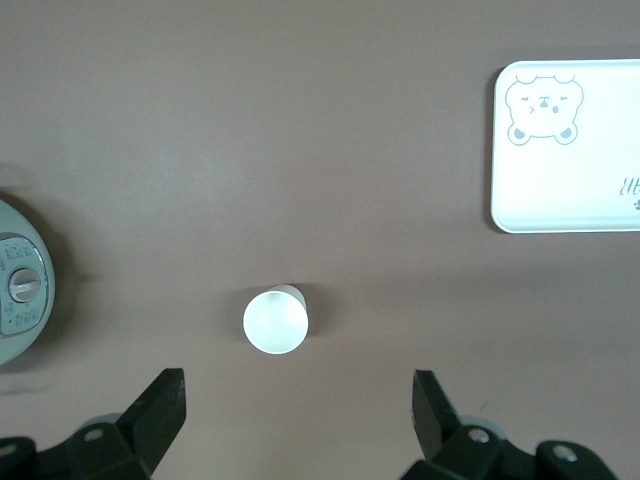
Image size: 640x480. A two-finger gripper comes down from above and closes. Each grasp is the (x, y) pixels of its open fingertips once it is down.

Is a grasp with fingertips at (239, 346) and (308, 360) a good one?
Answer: No

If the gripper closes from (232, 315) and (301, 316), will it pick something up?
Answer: No

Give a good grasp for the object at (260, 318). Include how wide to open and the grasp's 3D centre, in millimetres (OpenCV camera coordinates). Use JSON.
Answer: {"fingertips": [[244, 301], [312, 327]], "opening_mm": 90, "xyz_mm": [-55, 87, 483]}

